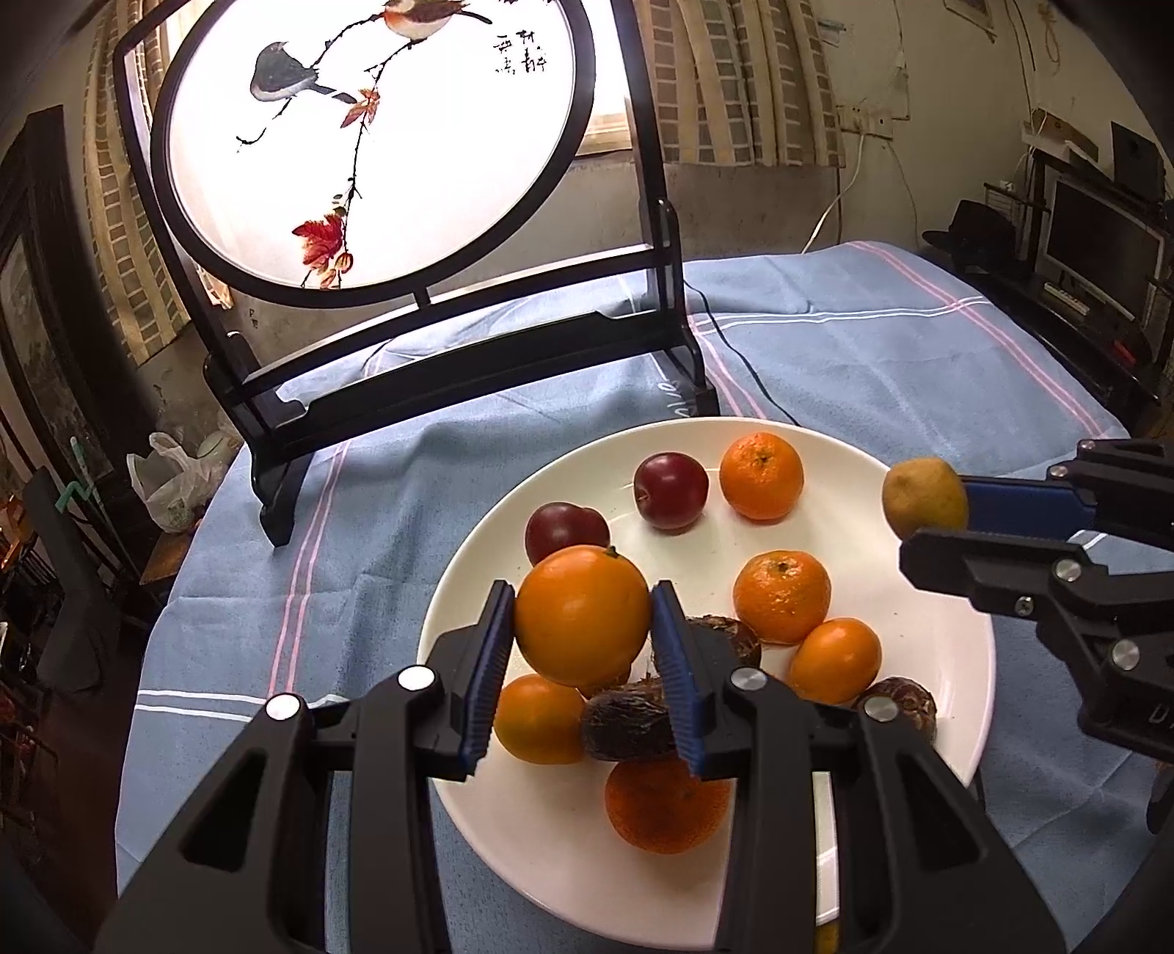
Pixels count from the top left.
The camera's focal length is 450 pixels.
Left/right direction to push the yellow-green fruit located at 923,492 to the white plate located at 536,823: left.
Pushing the small red tomato located at 670,485 to the white plate located at 536,823 moves it, in depth from the camera, closer
To reach the yellow-green fruit located at 923,492, the small red tomato located at 670,485 would have to move horizontally in the image, toward the right.
depth from camera, the small red tomato located at 670,485 vs the yellow-green fruit located at 923,492: farther
